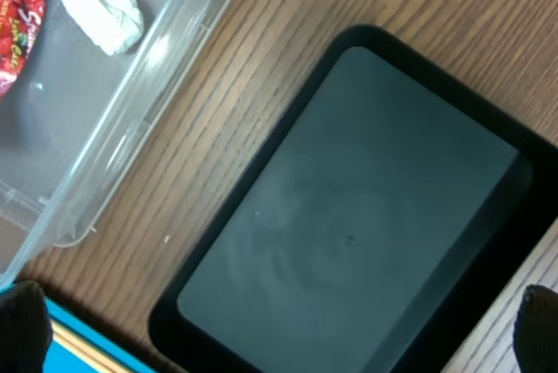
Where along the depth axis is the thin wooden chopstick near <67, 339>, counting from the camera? Approx. 38.4 cm
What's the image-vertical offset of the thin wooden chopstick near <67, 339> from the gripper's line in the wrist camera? Down 23.8 cm
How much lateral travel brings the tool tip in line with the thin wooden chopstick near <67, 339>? Left 16.9 cm
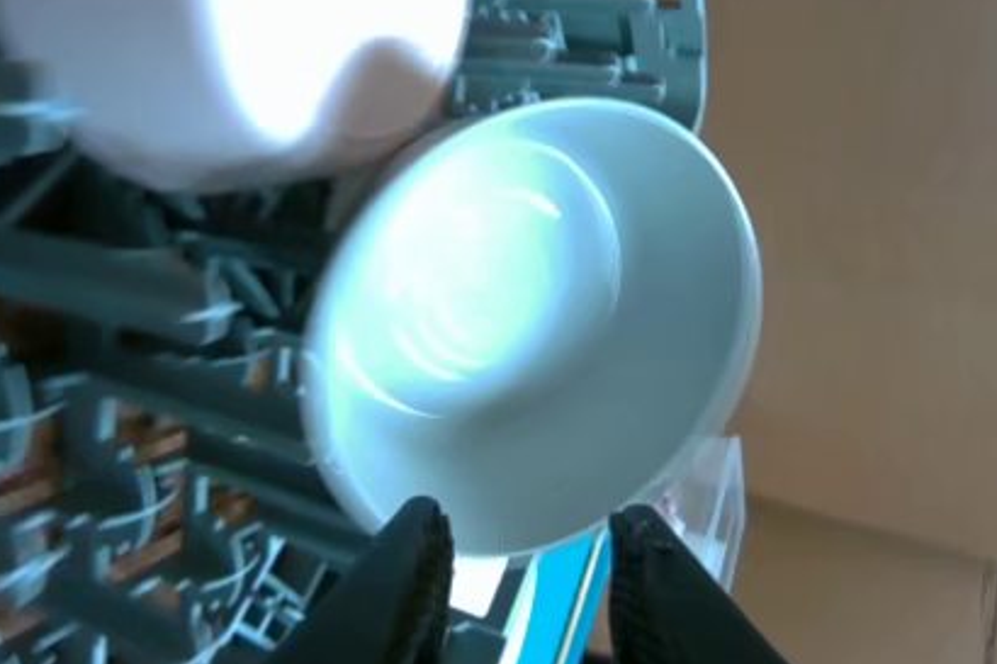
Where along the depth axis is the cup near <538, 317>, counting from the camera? Approx. 21.5 cm
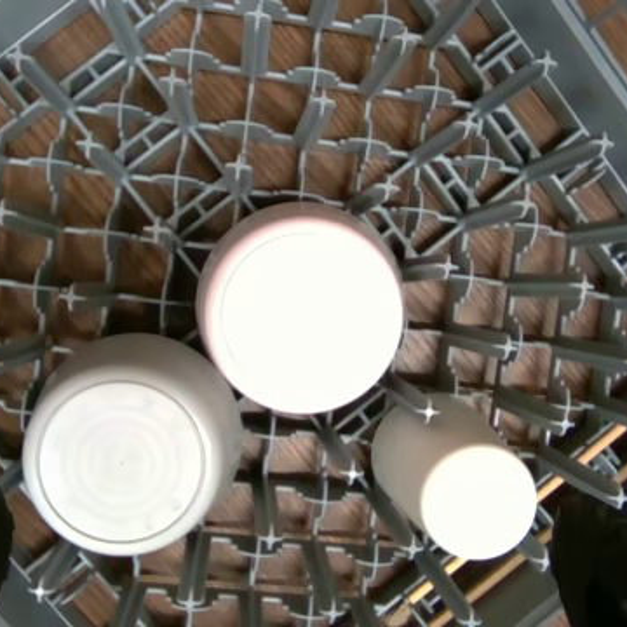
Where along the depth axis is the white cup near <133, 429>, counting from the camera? Approx. 27.8 cm
